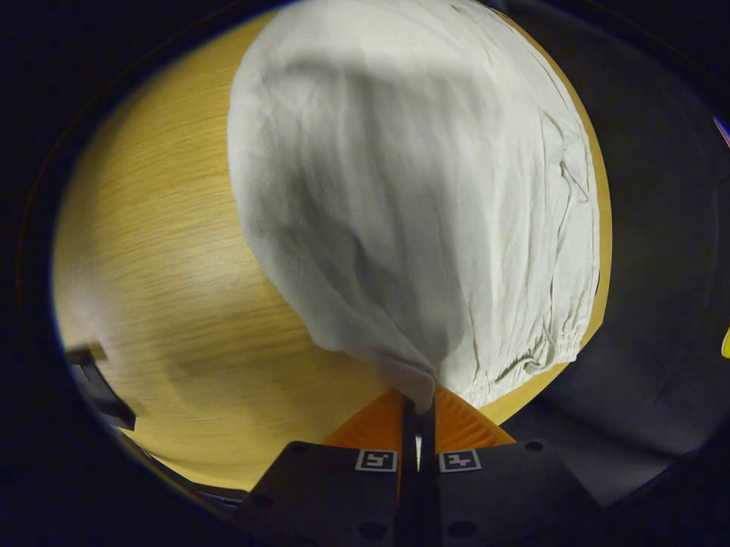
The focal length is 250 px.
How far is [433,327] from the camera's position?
13.0 cm

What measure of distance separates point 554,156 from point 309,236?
238 millimetres

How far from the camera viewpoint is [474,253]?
13.5 centimetres

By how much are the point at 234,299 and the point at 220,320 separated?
14mm

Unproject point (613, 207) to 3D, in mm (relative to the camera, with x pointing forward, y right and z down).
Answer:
(268, 466, -158)

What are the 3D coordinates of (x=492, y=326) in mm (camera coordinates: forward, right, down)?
(145, 84, 41)

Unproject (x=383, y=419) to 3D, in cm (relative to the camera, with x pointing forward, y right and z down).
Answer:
(9.0, 0.5, 7.3)

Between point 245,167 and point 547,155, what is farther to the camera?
point 547,155

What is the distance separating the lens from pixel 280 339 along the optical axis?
0.11 metres

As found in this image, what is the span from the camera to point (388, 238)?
11.7 cm

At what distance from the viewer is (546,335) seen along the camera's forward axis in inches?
6.77

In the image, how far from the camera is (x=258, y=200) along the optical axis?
9.5 cm

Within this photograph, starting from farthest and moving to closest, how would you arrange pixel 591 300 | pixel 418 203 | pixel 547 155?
1. pixel 591 300
2. pixel 547 155
3. pixel 418 203

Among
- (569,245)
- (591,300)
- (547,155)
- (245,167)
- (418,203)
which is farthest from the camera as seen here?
(591,300)

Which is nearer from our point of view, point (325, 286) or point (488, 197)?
point (325, 286)

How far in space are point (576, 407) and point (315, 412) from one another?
1.864 ft

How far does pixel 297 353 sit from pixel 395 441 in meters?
0.06

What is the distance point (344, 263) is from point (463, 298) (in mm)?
75

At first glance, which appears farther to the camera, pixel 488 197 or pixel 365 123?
pixel 488 197

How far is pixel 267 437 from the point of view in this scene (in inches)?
4.17

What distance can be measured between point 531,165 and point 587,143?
0.23 metres

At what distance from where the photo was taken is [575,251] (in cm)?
18.6

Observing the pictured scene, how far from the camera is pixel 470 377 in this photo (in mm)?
145
